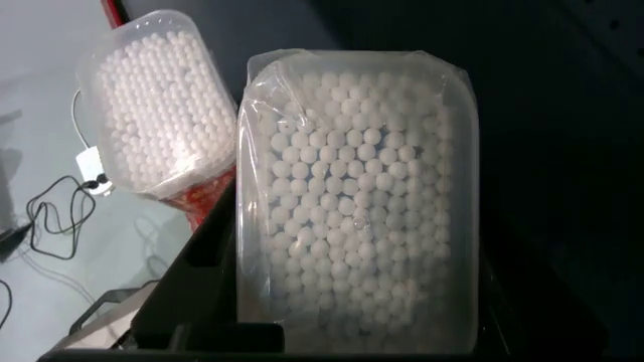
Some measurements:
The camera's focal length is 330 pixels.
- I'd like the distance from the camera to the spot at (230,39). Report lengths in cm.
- Roughly 26.7 cm
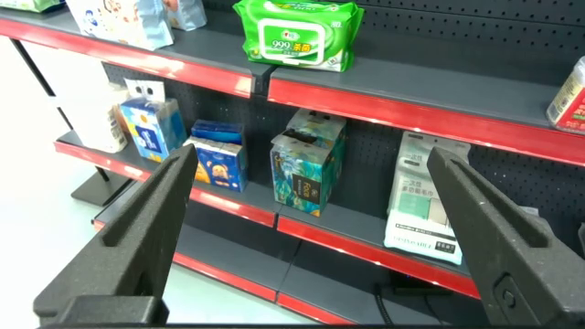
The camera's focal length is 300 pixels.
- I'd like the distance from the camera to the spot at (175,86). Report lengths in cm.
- Roughly 96.8 cm
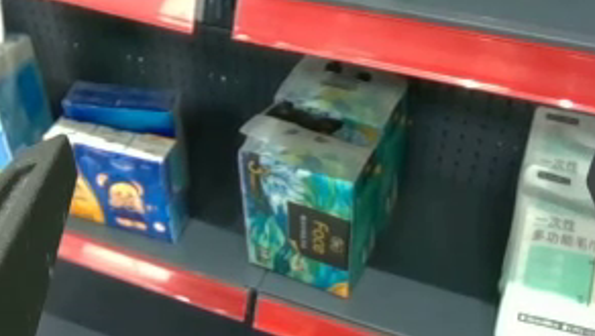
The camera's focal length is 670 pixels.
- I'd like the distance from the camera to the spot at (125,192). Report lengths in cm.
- Roughly 78.0 cm
